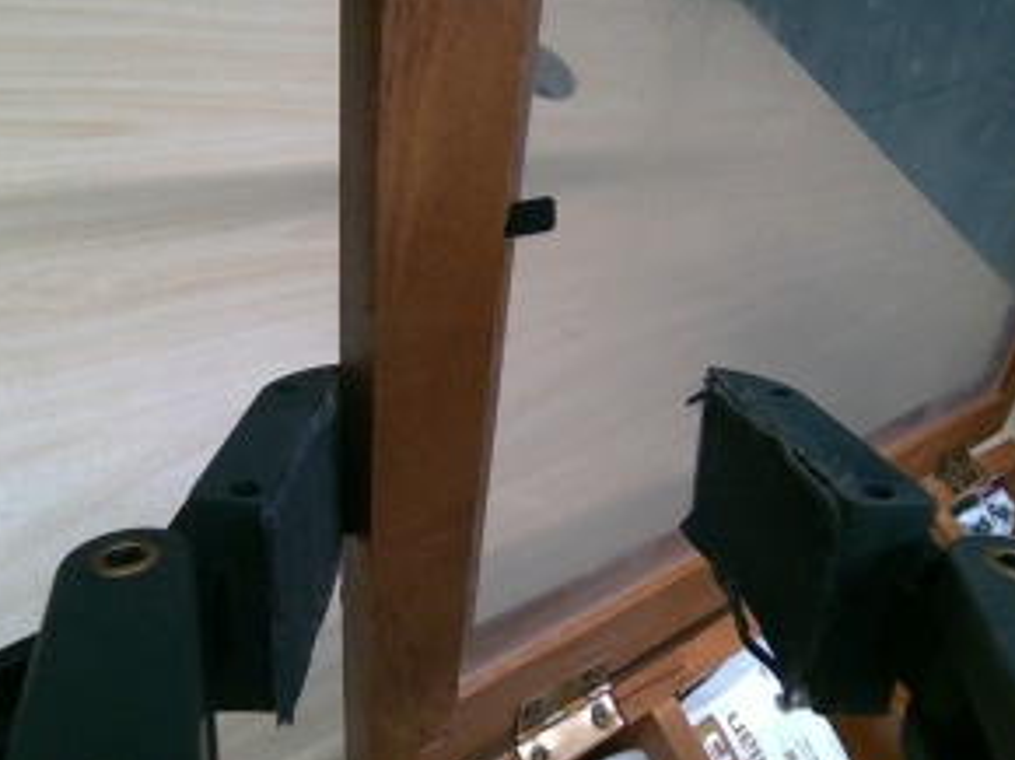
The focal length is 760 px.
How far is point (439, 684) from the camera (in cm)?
11.2
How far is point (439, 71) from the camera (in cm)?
7.4
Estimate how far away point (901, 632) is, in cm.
7.3
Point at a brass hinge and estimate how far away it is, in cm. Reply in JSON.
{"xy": [568, 723], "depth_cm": 14.0}
